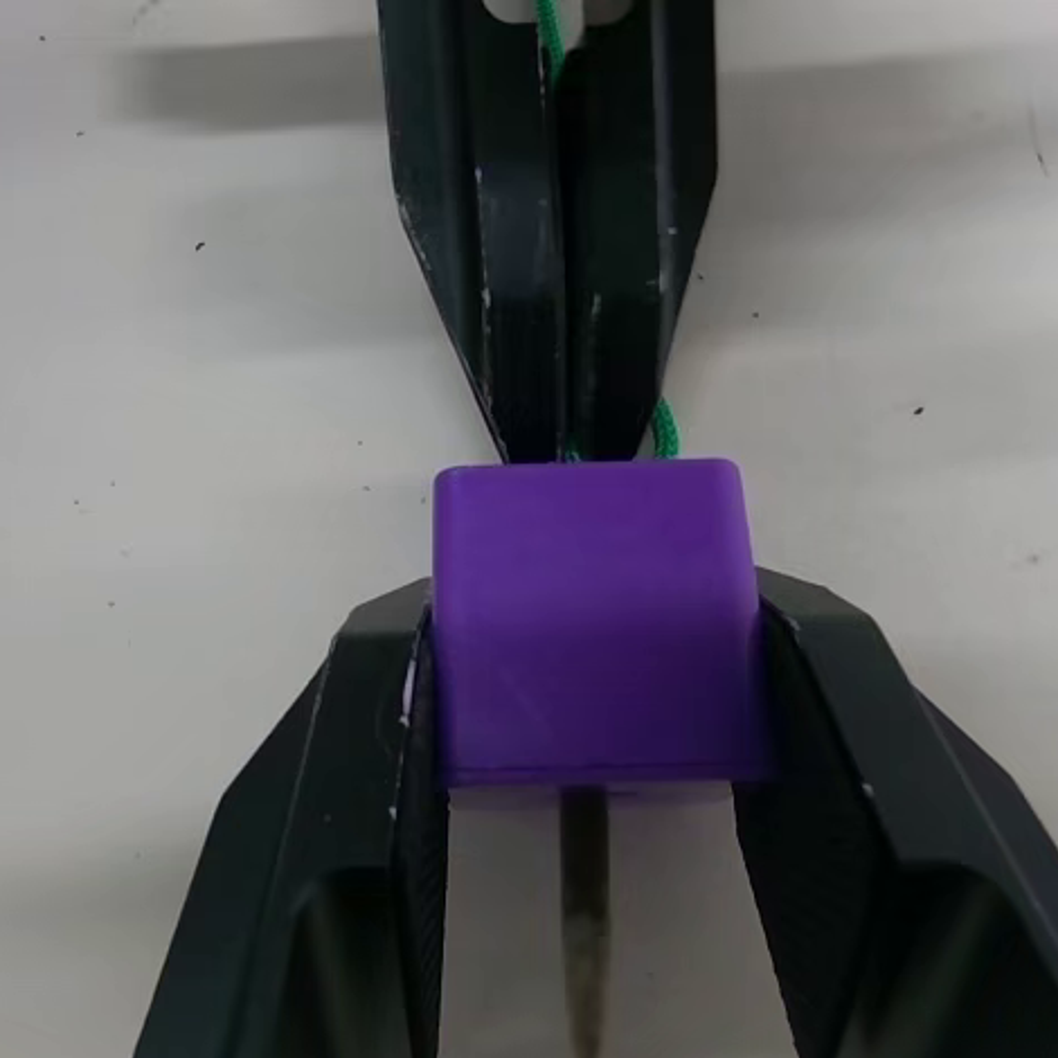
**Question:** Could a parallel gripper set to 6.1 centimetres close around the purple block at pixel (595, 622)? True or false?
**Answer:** true

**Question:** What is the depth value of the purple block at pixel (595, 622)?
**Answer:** 78 millimetres

